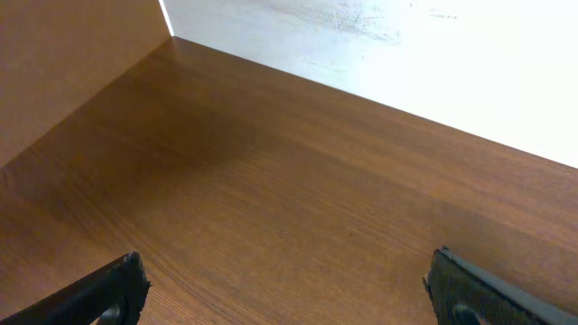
Q1. Find which of the point at [21, 292] and the point at [234, 72] lies farther from the camera. Answer in a sentence.
A1. That would be the point at [234, 72].

Q2. How far back from the lens is the point at [344, 156]? Tell me briefly.
A2. Maybe 46.6 centimeters.

Q3. What is the distance between the camera and the point at [470, 142]? Answer in a sentence.
A3. I'd estimate 47.9 centimeters.

Q4. The point at [250, 167] — depth? Answer in a sentence.
A4. The depth is 45.7 centimeters.

Q5. Say how far the point at [470, 142] is from the point at [344, 156]. Answer in a sentence.
A5. It comes to 21.2 centimeters.

Q6. Give me the range from the camera to the point at [531, 153]. Answer in a sentence.
A6. It's 46.4 centimeters away.

